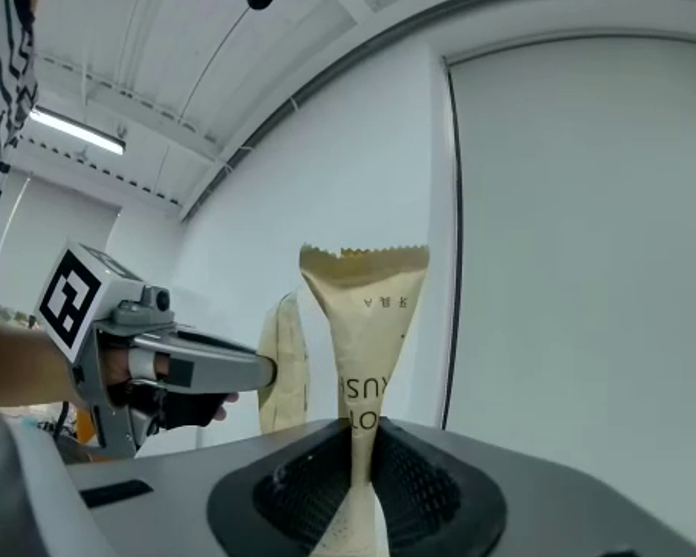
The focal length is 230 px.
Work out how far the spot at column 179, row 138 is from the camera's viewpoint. The estimated depth of the spot at column 179, row 138 from the camera is 181.2 cm.
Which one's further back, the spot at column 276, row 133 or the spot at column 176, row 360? Between the spot at column 276, row 133 and the spot at column 176, row 360, the one lying at greater depth is the spot at column 276, row 133.
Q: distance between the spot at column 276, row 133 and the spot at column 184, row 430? A string stretched from the spot at column 276, row 133 to the spot at column 184, row 430 would measure 191.3 cm.
